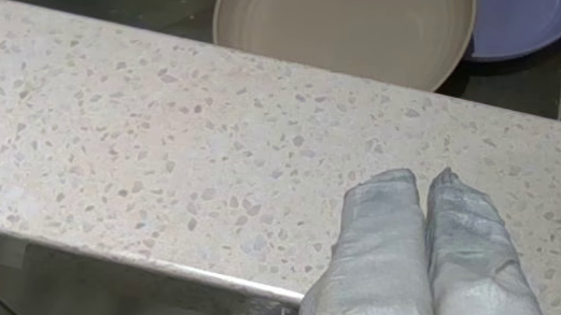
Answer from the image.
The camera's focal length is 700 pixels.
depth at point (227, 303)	24 cm
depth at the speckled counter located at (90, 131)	27 cm
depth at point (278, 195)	25 cm
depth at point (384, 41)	51 cm
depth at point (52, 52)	29 cm
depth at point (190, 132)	26 cm
